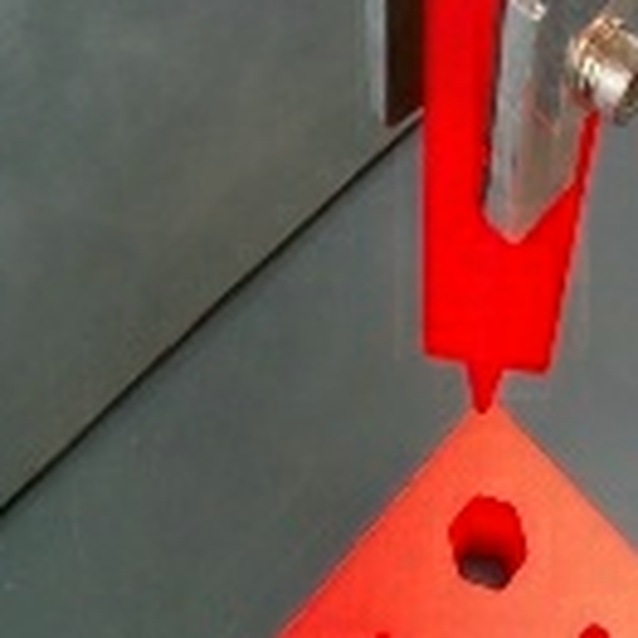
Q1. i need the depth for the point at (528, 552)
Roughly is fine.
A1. I'd estimate 34 cm.

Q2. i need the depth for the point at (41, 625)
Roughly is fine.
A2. I'd estimate 40 cm.

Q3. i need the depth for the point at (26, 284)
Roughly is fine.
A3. I'd estimate 42 cm.

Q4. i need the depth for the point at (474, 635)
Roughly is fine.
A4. I'd estimate 32 cm.

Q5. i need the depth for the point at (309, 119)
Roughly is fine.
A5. I'd estimate 49 cm.

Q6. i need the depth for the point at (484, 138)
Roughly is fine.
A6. I'd estimate 15 cm.

